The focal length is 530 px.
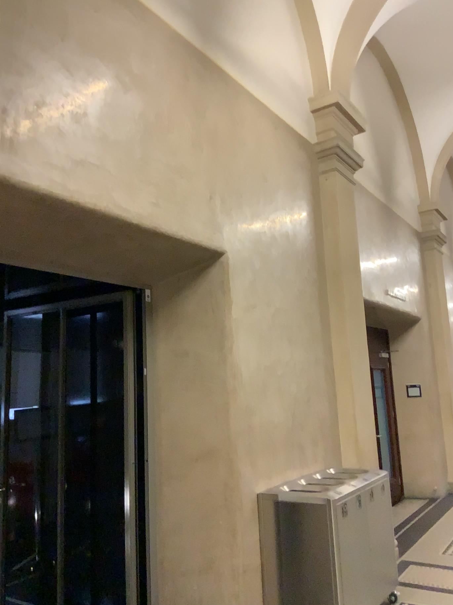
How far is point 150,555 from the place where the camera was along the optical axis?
3692mm

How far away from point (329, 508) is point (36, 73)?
3087 mm

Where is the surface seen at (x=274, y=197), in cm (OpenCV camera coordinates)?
(43, -92, 464)

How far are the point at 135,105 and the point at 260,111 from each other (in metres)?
1.74

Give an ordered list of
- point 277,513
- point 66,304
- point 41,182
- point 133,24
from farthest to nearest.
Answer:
1. point 66,304
2. point 277,513
3. point 133,24
4. point 41,182

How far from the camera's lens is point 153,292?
13.0 ft

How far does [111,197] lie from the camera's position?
2.94 m

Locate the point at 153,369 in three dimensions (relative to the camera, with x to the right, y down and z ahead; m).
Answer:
(-0.54, 0.49, 3.90)

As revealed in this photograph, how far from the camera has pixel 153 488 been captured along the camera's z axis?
12.3 ft

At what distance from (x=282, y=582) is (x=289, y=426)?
1.13 meters

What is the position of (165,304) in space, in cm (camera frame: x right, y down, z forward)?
(-45, 2, 393)

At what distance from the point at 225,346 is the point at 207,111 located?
175cm

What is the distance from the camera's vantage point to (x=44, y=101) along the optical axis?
8.59 ft

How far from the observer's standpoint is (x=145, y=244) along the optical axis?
131 inches

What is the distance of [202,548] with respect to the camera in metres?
3.59

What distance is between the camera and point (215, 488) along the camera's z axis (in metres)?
3.63

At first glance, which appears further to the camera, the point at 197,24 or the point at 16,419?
the point at 16,419

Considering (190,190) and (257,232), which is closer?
(190,190)

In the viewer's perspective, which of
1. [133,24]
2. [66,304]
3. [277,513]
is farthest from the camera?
[66,304]

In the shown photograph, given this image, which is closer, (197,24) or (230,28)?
(197,24)

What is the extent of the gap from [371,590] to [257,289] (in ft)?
8.30

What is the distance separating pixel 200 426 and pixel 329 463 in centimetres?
173

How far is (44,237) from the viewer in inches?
114
